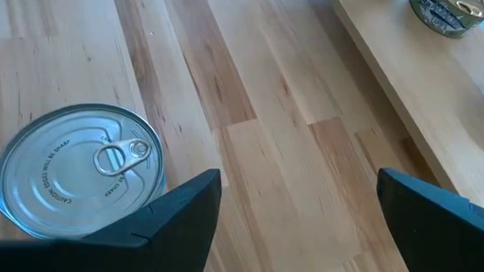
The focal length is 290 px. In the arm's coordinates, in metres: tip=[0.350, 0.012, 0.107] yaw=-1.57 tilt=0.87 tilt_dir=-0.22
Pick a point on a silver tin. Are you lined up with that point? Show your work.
Silver tin: pixel (79, 170)
Where the gripper would land if lowered straight down: (248, 228)
Error right in the picture ≈ -0.110 m
Error up in the picture ≈ 0.022 m
Picture right, in the arm's axes = (cos(yaw), sin(yaw)) = (cos(-1.57), sin(-1.57)) = (0.001, -1.000)
Picture up, in the arm's axes = (-sin(yaw), cos(yaw)) = (1.000, 0.001)
Move = error right * picture right + error up * picture up = -0.110 * (0.001, -1.000) + 0.022 * (1.000, 0.001) = (0.022, 0.110) m
Target = tip + move = (0.350, 0.012) + (0.022, 0.110) = (0.372, 0.122) m
Distance to move = sqrt(0.022^2 + 0.110^2) = 0.112 m
Lined up (within 0.02 m)? 0.112 >= 0.02, so no
